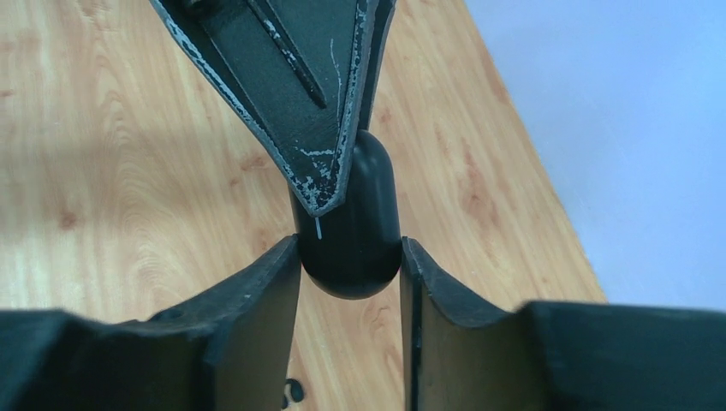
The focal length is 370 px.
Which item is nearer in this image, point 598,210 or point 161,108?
point 161,108

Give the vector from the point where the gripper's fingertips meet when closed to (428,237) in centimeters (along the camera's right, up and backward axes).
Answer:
(8.9, -2.3, -29.2)

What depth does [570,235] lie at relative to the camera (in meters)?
0.533

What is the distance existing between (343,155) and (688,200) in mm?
482

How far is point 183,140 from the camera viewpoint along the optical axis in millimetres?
371

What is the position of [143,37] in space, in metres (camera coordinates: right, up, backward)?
(-0.232, 0.179, -0.392)

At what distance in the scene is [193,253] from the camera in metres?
0.340

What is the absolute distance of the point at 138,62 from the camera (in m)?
0.381

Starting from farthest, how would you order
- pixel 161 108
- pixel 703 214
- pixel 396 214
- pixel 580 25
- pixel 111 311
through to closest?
pixel 580 25 > pixel 703 214 > pixel 161 108 > pixel 111 311 > pixel 396 214

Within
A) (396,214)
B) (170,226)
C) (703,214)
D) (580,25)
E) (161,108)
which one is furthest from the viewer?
(580,25)

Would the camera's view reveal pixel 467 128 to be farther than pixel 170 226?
Yes

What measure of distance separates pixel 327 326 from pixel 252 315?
29.2 cm

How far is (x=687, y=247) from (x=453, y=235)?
0.881 feet

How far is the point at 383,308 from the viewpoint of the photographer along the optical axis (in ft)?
1.283

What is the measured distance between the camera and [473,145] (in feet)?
1.701

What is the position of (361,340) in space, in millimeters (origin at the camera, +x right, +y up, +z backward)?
(2, -139, -371)

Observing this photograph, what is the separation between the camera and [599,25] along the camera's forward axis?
0.451m

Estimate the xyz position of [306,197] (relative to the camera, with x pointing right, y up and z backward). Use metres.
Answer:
(-0.017, 0.002, -0.121)

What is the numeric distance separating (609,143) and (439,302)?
0.509 metres

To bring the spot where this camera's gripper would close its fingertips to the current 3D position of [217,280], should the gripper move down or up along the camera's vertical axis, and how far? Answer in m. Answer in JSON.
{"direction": "down", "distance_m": 0.054}

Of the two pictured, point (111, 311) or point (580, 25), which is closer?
point (111, 311)

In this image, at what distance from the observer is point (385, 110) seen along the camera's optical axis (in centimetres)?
48.0

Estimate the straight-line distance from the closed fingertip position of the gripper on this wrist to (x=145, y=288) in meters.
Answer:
0.252

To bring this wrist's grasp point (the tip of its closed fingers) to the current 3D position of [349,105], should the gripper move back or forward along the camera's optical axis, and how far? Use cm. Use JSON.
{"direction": "back", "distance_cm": 3.9}

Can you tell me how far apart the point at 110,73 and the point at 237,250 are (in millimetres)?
221

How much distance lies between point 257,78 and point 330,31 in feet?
0.086

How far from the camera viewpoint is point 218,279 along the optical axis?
13.45 inches
